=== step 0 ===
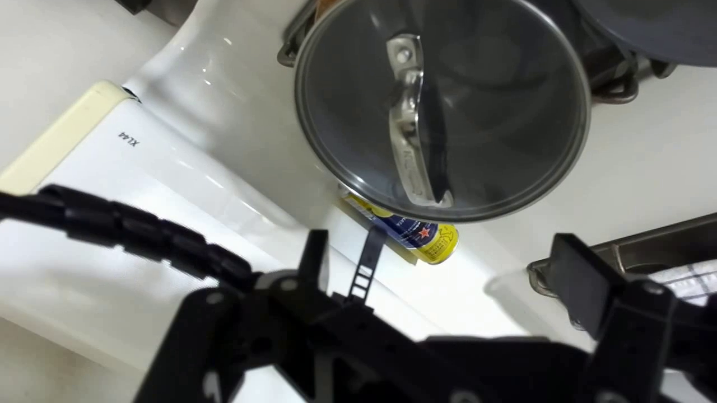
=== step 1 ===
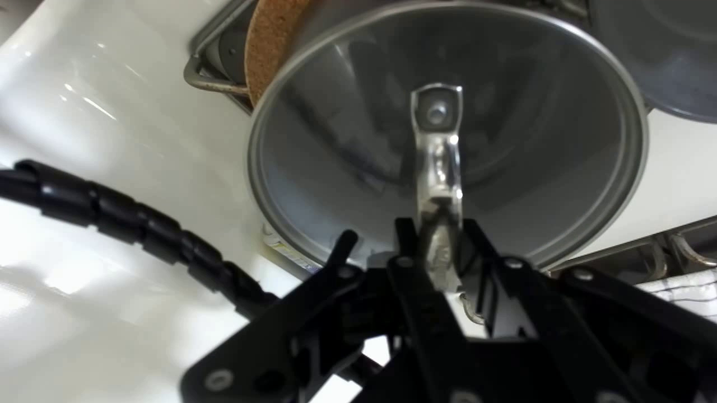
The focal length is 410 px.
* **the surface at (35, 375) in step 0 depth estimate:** 0.464 m
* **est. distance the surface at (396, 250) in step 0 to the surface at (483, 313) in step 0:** 0.173 m
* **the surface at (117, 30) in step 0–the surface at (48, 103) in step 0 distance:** 0.150 m
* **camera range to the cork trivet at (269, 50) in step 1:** 0.229 m
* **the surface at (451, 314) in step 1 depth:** 0.095 m
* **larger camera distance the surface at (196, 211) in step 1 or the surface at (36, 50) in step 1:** the surface at (196, 211) in step 1
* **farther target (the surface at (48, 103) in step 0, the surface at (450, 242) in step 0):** the surface at (48, 103) in step 0
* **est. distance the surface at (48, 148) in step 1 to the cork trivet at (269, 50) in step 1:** 0.176 m
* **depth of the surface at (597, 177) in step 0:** 0.390 m
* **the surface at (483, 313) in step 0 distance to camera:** 0.565 m
